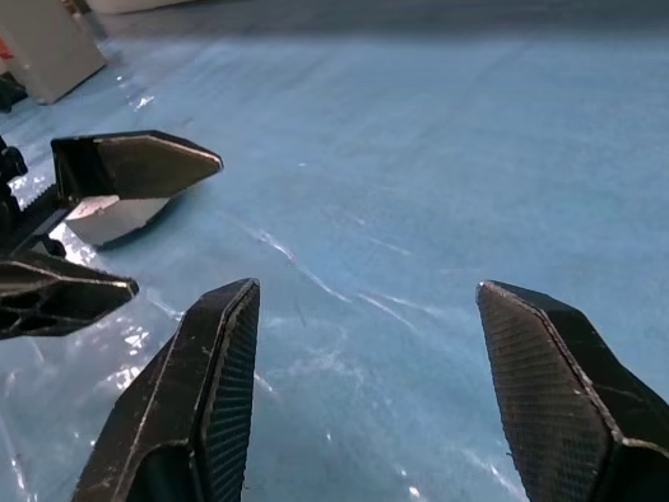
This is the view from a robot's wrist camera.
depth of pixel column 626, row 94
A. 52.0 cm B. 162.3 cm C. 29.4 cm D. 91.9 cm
C
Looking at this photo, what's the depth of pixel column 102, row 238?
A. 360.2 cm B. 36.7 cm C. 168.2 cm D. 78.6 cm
B
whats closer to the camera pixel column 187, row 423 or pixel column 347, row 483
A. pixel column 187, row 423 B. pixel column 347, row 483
A
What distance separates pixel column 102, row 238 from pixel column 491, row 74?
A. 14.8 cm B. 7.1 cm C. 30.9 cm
C
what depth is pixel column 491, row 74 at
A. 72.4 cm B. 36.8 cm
B
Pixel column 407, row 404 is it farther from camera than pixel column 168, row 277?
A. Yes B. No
B
